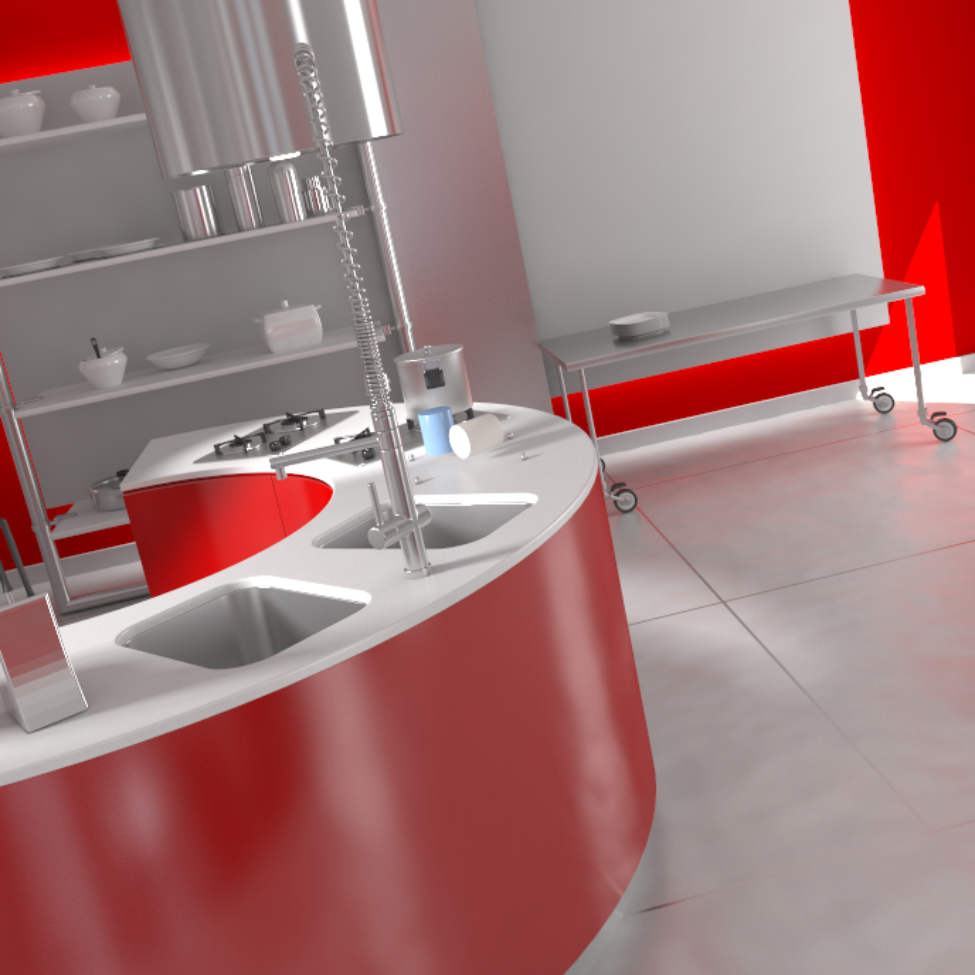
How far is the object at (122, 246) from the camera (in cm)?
500.9
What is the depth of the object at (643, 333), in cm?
540.7
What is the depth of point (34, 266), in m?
4.955
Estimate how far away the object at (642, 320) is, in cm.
539.6
